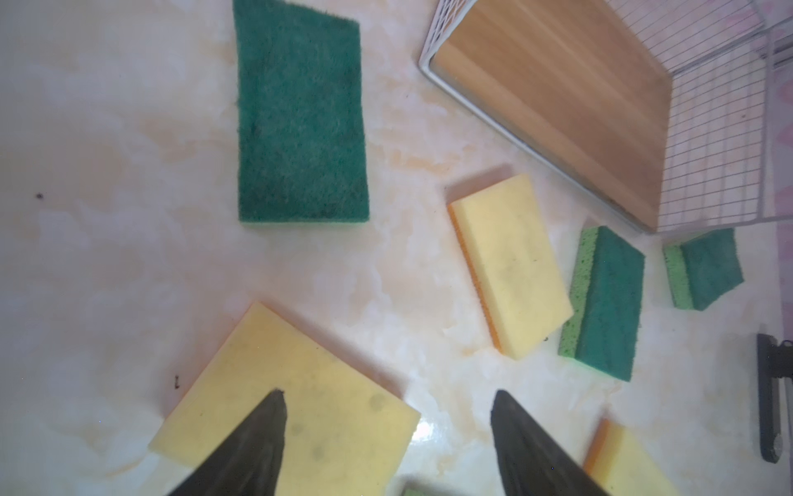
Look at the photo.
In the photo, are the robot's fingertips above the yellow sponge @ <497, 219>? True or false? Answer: false
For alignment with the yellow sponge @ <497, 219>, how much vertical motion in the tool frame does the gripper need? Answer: up: 15mm
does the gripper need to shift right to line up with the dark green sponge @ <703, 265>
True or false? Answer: true
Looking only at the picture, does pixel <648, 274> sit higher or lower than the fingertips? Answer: higher
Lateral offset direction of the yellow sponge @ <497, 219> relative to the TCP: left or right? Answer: right
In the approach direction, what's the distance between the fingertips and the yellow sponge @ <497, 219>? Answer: 125mm
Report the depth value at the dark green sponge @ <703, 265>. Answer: 308mm
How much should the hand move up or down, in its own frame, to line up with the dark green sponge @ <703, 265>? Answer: down: 67mm
